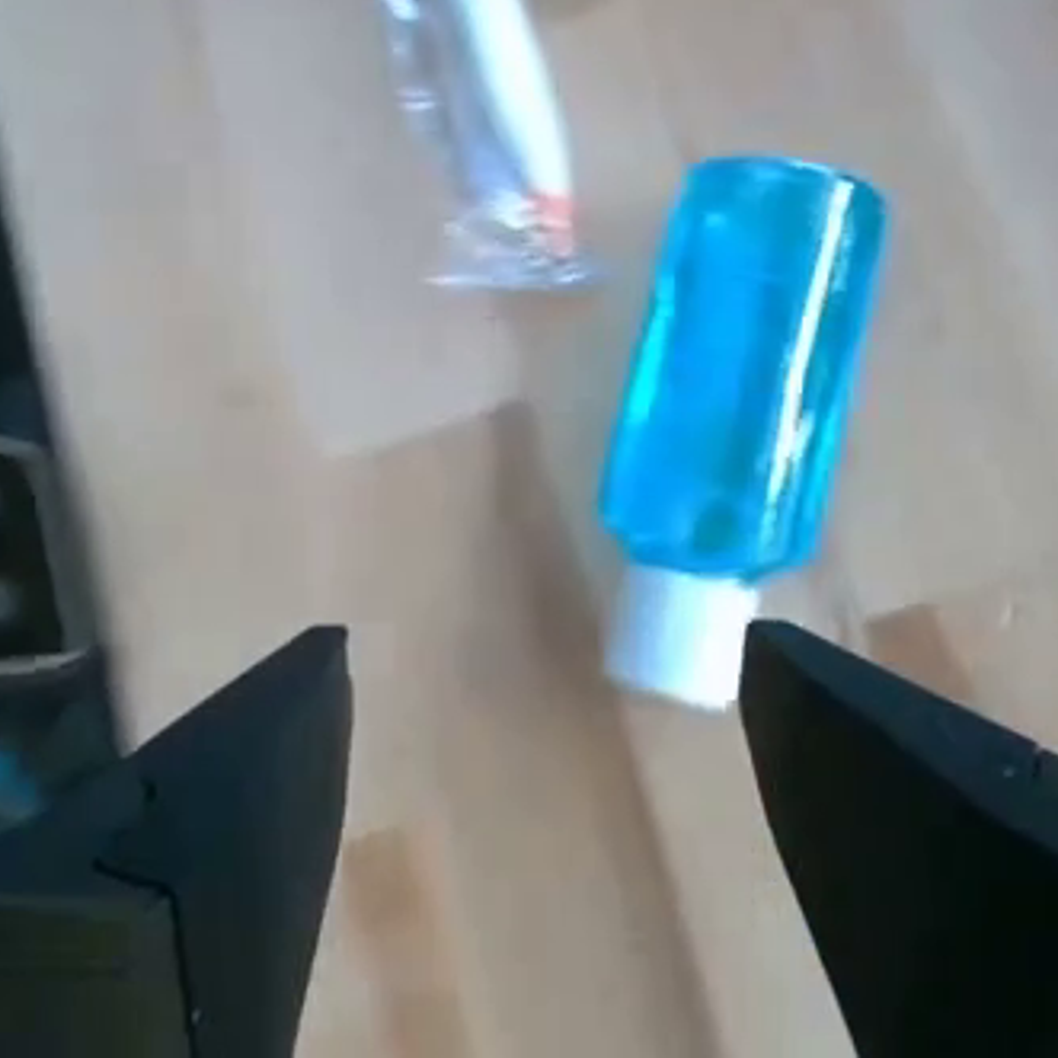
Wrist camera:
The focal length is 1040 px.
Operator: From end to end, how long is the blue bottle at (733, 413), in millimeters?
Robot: ~89 mm
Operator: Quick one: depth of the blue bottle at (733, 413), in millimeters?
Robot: ~167 mm
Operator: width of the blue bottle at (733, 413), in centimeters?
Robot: ~3.7 cm
